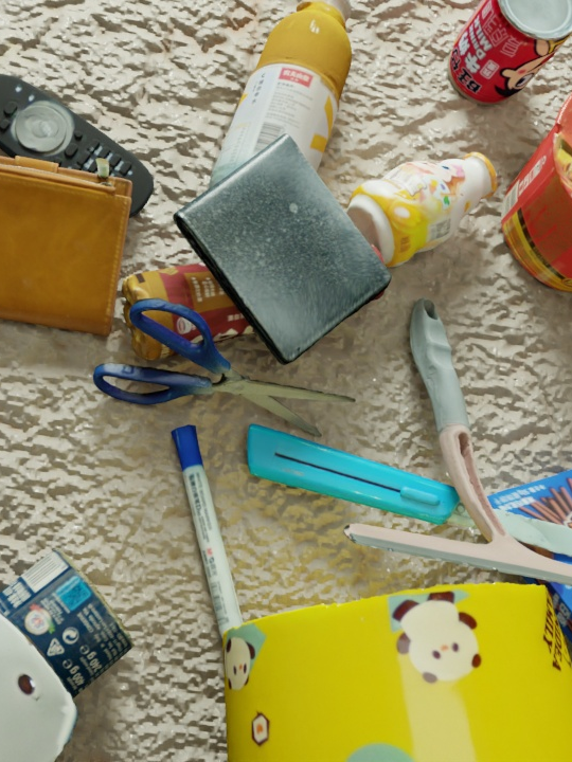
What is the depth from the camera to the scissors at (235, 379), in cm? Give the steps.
Edges: (137, 330), (319, 432)
Physical span parallel to the image plane ~ 13.2 cm
Span in the image = sqrt((319 - 137)**2 + (432 - 330)**2) = 209 px
Focal length ~ 970 px
Distance = focal length * physical span / span in the image = 970 * 13.2 / 209 = 61.3 cm
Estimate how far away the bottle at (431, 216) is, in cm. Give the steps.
Edges: (362, 234), (493, 167)
Physical span parallel to the image plane ~ 10.5 cm
Span in the image = sqrt((493 - 362)**2 + (234 - 167)**2) = 147 px
Distance = focal length * physical span / span in the image = 970 * 10.5 / 147 = 69.3 cm
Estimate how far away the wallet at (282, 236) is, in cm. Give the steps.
Edges: (229, 175), (340, 324)
Physical span parallel to the image plane ~ 11.8 cm
Span in the image = sqrt((340 - 229)**2 + (324 - 175)**2) = 186 px
Distance = focal length * physical span / span in the image = 970 * 11.8 / 186 = 61.5 cm
